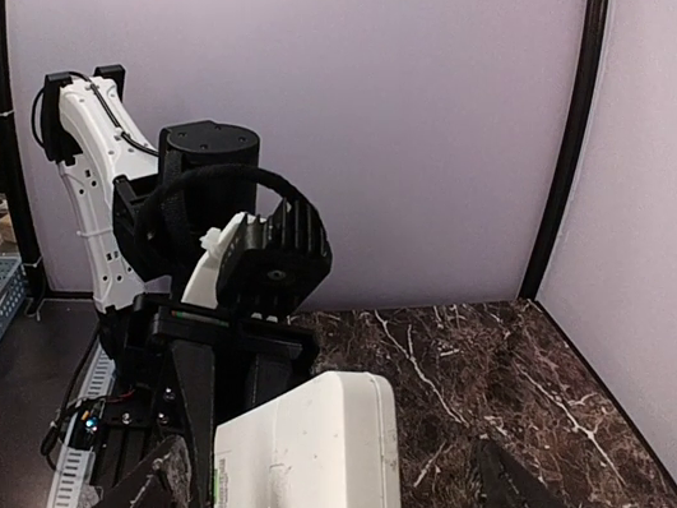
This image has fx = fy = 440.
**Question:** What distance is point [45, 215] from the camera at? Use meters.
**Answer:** about 0.650 meters

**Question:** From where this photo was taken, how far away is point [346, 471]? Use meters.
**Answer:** about 0.083 meters

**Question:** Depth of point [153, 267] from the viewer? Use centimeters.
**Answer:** about 29.7 centimeters

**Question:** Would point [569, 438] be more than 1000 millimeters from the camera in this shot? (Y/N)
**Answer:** N

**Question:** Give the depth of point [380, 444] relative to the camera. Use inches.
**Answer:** about 3.5 inches

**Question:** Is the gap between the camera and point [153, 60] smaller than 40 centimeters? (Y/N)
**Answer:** N

